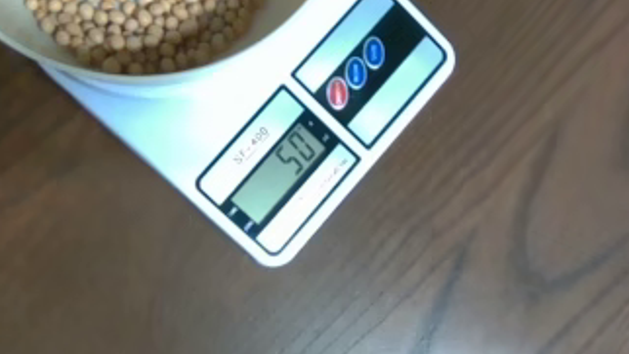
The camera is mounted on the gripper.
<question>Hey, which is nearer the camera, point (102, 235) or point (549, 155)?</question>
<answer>point (102, 235)</answer>
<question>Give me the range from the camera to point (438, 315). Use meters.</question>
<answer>0.342</answer>
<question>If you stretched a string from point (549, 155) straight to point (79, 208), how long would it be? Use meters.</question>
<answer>0.255</answer>
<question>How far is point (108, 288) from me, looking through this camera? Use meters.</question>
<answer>0.310</answer>
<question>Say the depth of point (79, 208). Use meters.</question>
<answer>0.312</answer>
